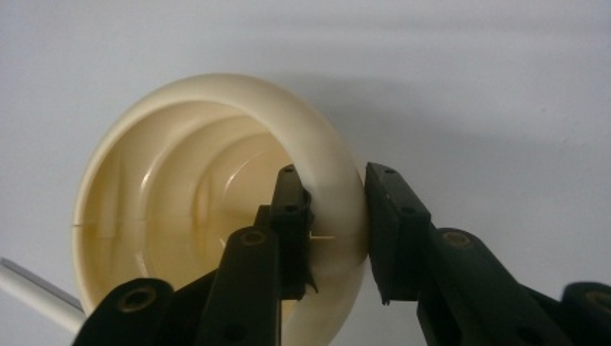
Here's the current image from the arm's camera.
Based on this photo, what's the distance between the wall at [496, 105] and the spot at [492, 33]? 0.043m
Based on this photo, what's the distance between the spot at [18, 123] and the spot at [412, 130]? 0.321m
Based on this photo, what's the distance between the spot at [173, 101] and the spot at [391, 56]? 0.146m
